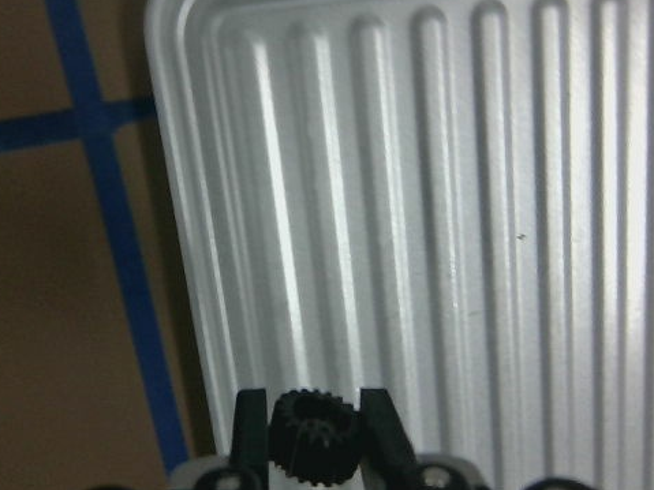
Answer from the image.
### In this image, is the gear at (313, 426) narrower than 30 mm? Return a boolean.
true

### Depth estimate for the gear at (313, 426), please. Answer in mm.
It's roughly 139 mm from the lens.

